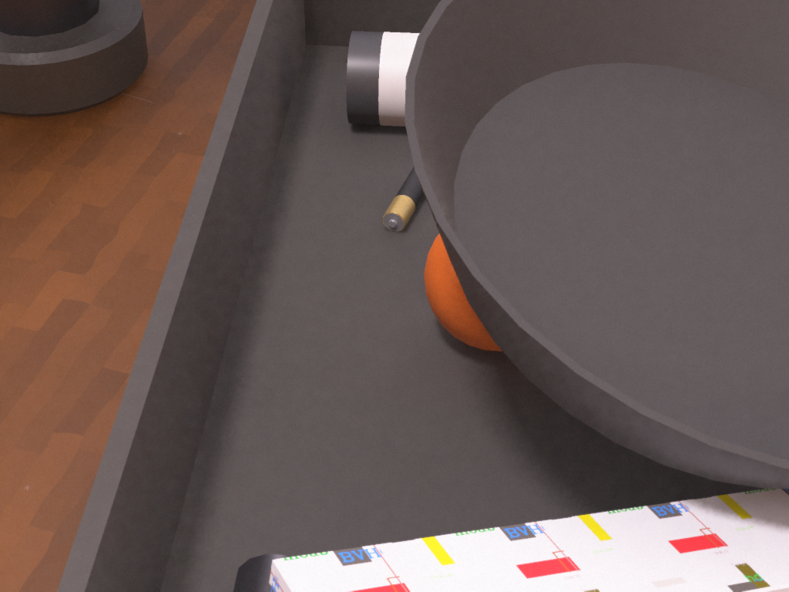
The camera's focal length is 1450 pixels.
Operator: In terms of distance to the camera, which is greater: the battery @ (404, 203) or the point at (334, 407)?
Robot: The battery @ (404, 203).
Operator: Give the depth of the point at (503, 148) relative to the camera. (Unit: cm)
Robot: About 51.4 centimeters.
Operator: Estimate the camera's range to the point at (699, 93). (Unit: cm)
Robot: About 55.9 centimeters.
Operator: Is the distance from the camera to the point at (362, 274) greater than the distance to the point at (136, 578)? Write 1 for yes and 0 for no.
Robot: 1
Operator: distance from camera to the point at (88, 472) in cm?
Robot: About 52.1 centimeters.
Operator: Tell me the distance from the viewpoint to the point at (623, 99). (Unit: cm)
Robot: About 54.6 centimeters.
